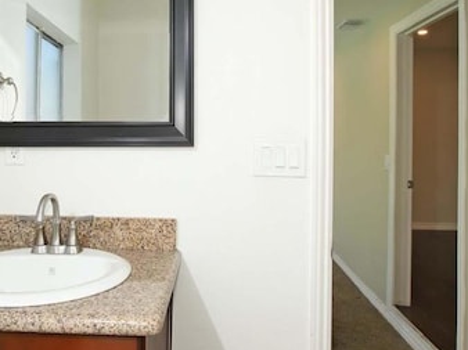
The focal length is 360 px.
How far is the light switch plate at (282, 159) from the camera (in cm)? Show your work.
Edge pixels: (252, 158), (306, 158)
Actual span ≈ 18.7 cm
Span in the image = 306 - 252 = 54 px
Depth = focal length · actual span / span in the image = 360 · 18.7 / 54 = 124.7 cm
